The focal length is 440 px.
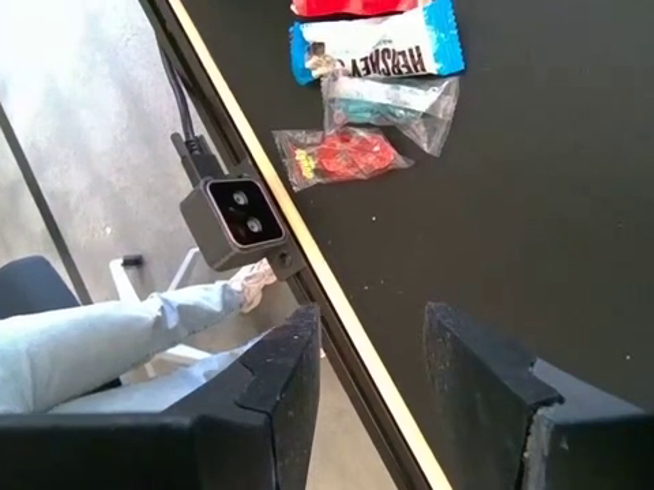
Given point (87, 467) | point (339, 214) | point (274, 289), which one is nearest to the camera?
point (87, 467)

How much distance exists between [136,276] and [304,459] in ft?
5.563

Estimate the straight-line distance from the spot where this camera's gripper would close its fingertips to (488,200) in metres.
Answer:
0.136

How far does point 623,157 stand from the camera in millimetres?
190

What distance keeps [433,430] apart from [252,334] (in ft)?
3.899

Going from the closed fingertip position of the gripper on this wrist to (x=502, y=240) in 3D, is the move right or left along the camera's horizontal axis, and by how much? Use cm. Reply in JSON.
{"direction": "right", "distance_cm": 7.4}

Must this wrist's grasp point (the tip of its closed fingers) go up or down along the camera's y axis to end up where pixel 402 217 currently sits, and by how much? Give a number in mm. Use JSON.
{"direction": "up", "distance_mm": 34}

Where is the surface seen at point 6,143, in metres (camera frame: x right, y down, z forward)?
(-1.412, -0.447, 1.961)

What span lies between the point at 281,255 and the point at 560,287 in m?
0.160

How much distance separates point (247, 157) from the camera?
288 millimetres

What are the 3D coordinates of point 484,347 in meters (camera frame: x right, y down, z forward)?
(0.028, 0.018, 0.078)

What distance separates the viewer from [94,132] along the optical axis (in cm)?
164.9

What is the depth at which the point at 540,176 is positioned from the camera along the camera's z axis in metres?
0.206

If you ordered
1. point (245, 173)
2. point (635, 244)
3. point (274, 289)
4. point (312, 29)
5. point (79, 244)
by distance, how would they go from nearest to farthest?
point (635, 244)
point (312, 29)
point (245, 173)
point (274, 289)
point (79, 244)

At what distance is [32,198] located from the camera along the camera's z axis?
1912 millimetres

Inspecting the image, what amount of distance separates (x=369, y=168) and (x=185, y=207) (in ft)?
0.340

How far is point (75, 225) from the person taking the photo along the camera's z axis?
1.777 meters

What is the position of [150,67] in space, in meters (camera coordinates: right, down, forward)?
(-0.583, -0.589, 1.471)

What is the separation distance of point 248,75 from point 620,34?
0.199m

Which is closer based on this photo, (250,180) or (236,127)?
(250,180)

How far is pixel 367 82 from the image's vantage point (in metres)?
0.218

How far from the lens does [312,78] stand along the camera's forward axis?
246mm

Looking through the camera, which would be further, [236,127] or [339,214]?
[236,127]

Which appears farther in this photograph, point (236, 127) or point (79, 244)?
point (79, 244)

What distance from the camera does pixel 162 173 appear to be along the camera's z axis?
4.926 feet

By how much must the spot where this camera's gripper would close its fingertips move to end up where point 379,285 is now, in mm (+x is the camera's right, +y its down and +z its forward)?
(17, 4, 145)

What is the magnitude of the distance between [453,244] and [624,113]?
9.5 centimetres
